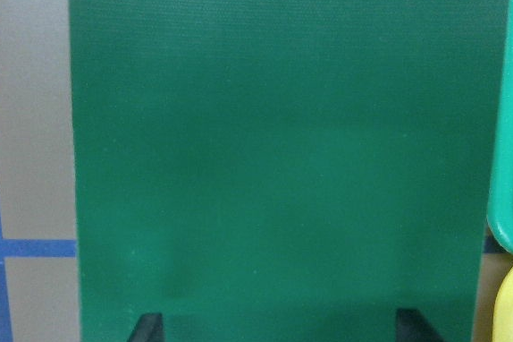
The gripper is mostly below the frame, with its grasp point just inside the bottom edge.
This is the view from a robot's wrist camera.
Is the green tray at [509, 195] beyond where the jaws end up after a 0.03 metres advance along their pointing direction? yes
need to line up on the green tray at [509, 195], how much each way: 0.114 metres to the right and 0.045 metres up
